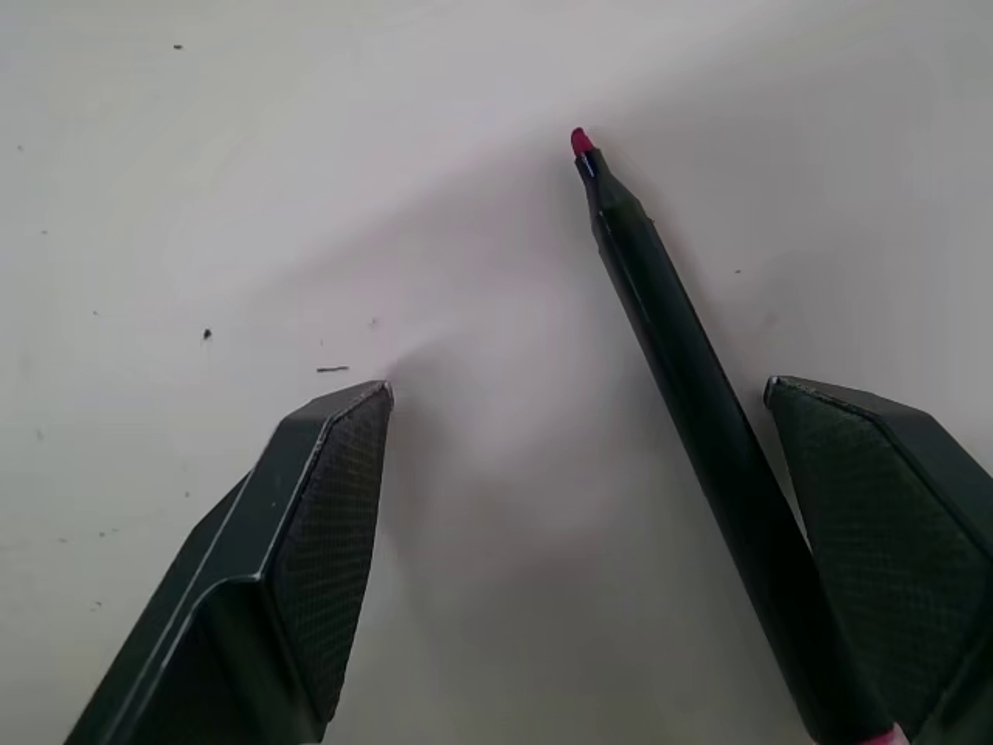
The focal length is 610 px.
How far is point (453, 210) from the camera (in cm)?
11.0
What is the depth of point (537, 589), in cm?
9.9
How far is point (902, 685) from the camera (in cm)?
6.7
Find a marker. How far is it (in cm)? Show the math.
Pixel: (697, 404)
Edges: (687, 454), (750, 424)
Span in the image = sqrt((750 - 687)**2 + (454 - 424)**2) = 70 px
Physical span ~ 1.0 cm
Distance = focal length * physical span / span in the image = 610 * 1.0 / 70 = 8.7 cm
